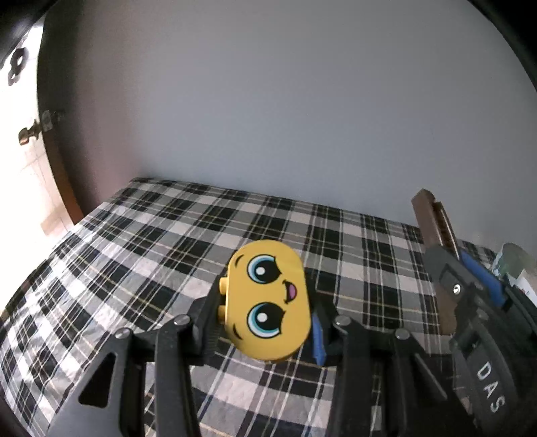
(1) To land on the checked cloth at [151, 251], should the yellow face block at [267, 319] move up or down on screen?
a) down b) up
Solution: b
(2) Is the yellow face block at [267, 319] too wide to be grasped by fingers that can open only to 2 centimetres?
a) Yes b) No
Solution: a
(3) depth relative to the camera, the checked cloth at [151, 251] vs the yellow face block at [267, 319]: farther or closer?
a) farther b) closer
Solution: a
